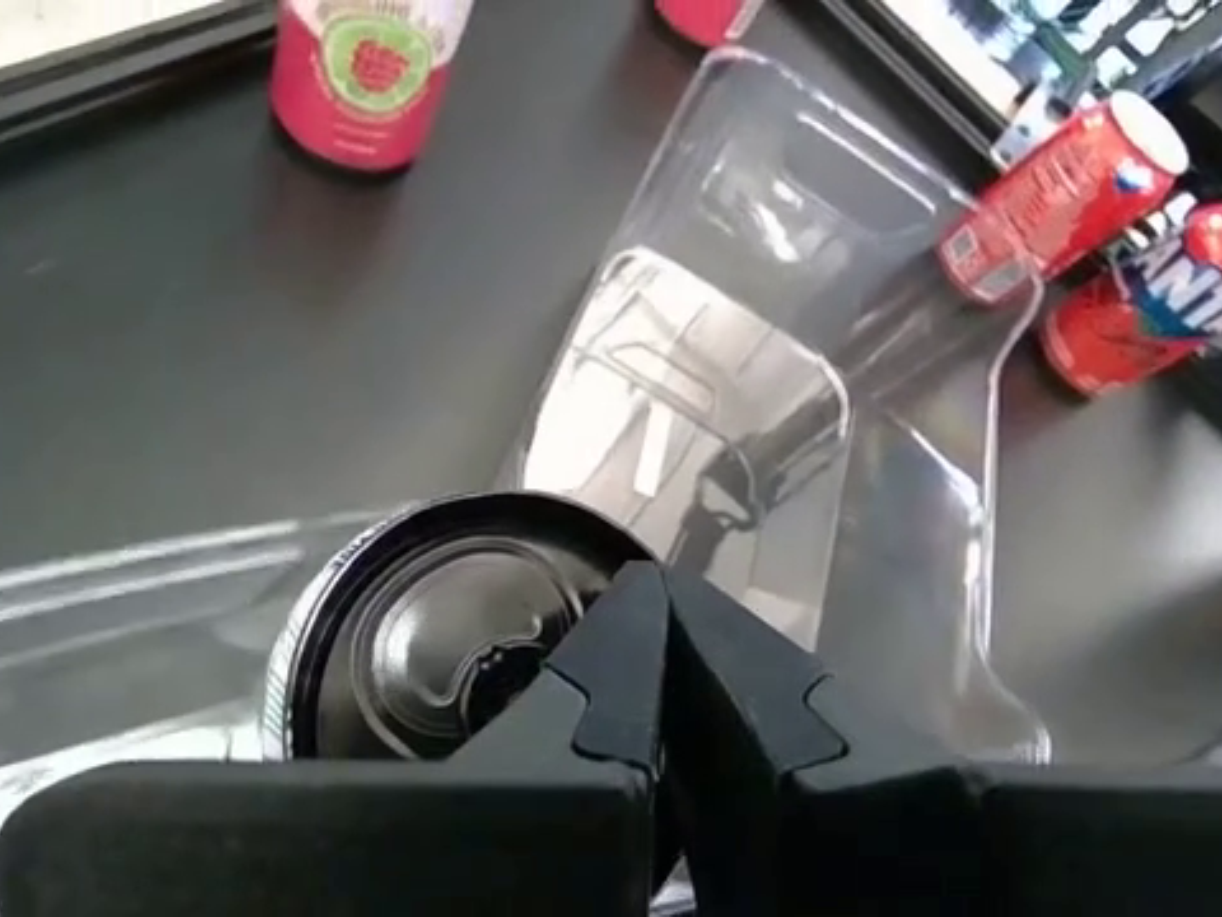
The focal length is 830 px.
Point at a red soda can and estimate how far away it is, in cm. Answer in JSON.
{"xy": [1174, 294], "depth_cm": 38.2}
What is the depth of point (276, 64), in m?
0.276
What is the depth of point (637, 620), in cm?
8.7
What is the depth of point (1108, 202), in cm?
38.9
